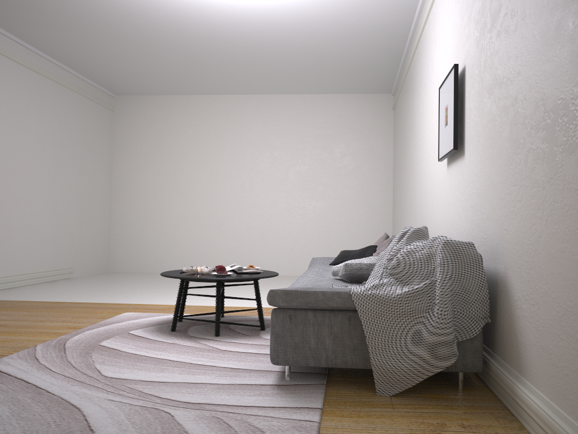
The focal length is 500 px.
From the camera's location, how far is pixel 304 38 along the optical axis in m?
6.28

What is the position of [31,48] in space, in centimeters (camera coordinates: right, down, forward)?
(-372, -226, 670)

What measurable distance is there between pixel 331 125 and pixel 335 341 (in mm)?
6677

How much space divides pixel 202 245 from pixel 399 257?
6768 millimetres

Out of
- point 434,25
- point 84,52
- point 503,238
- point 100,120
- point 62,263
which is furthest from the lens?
point 100,120

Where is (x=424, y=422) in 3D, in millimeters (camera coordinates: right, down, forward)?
(483, 859, 2094)

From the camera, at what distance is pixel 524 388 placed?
2.08 m

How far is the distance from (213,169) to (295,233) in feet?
6.13

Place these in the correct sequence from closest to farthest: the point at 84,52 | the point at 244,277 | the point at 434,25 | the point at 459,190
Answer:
the point at 459,190
the point at 244,277
the point at 434,25
the point at 84,52

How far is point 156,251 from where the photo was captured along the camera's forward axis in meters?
9.01

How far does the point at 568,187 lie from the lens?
5.65ft

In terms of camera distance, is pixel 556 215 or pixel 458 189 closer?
pixel 556 215

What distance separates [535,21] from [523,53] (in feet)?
0.53

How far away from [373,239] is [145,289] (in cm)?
394

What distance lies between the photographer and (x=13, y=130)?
6.43 metres

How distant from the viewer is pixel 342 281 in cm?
341

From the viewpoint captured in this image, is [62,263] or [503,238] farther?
[62,263]

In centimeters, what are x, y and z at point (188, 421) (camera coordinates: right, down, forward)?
(-49, 83, 204)

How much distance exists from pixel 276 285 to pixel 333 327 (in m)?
4.81

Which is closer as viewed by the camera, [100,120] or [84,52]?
[84,52]

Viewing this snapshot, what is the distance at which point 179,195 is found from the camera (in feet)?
29.6

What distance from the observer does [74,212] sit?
790cm

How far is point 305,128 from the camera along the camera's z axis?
8853 mm
